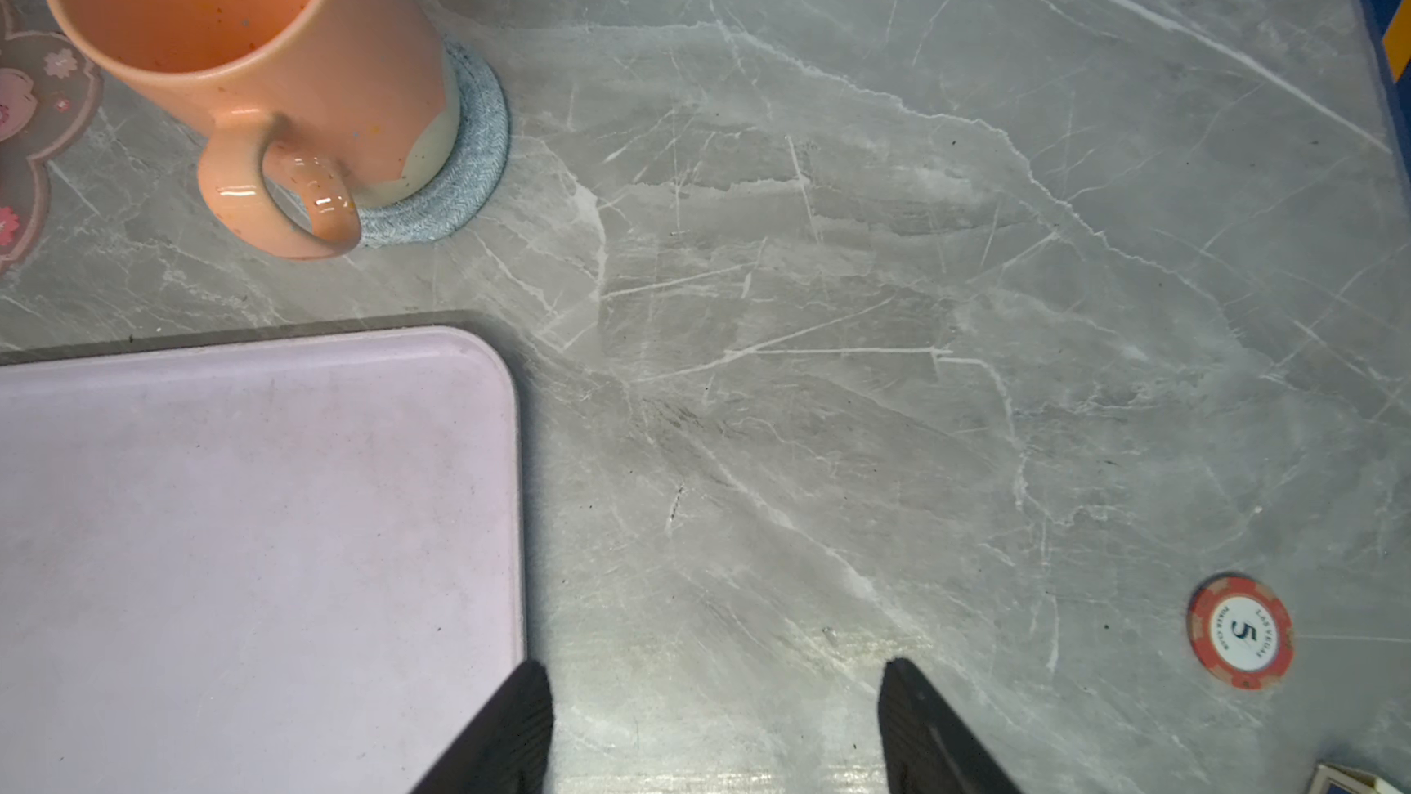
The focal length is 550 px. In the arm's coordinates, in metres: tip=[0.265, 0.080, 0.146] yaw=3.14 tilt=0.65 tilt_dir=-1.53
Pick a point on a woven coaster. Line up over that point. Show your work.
Woven coaster: pixel (473, 153)
Spot straight below the gripper: (720, 565)
Offset right in the picture ≈ -0.111 m
Offset up in the picture ≈ 0.172 m
Picture right, in the arm's axes = (cos(yaw), sin(yaw)) = (cos(3.14), sin(3.14)) = (-1.000, 0.002)
Picture up, in the arm's axes = (-sin(yaw), cos(yaw)) = (-0.002, -1.000)
Move = offset right × picture right + offset up × picture up = -0.111 × (-1.000, 0.002) + 0.172 × (-0.002, -1.000) = (0.111, -0.172) m
Goal = tip + move = (0.265, 0.080) + (0.111, -0.172) = (0.376, -0.092) m
Length of the move = √(0.111² + (-0.172)²) = 0.205 m
Lined up already (within 0.02 m)? 0.205 ≥ 0.02, so no
